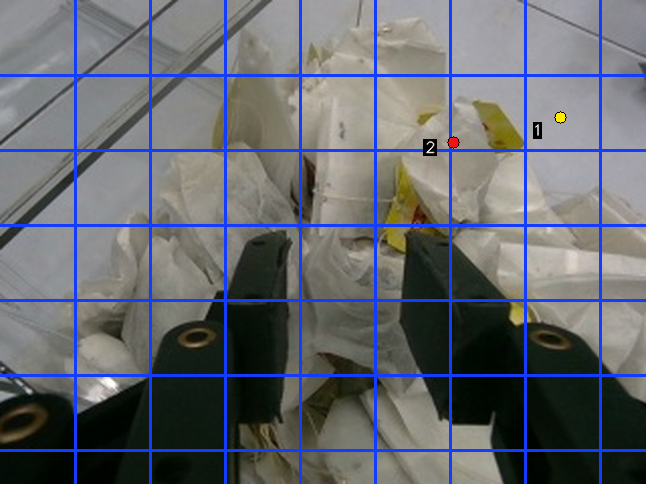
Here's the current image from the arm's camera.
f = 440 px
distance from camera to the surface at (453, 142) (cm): 12
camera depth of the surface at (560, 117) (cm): 23
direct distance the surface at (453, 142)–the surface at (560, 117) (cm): 15
